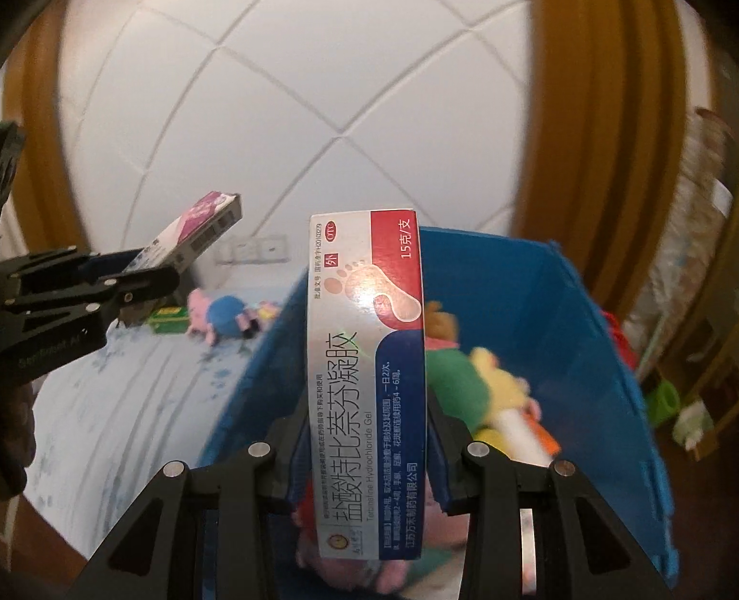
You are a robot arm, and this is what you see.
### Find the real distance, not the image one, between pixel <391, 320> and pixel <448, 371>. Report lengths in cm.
~23.1 cm

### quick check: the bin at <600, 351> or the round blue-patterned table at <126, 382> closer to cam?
It's the bin.

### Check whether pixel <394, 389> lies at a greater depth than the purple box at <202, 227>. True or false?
False.

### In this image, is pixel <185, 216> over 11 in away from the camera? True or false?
False.

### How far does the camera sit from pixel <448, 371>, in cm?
It's about 30.1 cm away.

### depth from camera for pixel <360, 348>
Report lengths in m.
It's 0.093 m away.

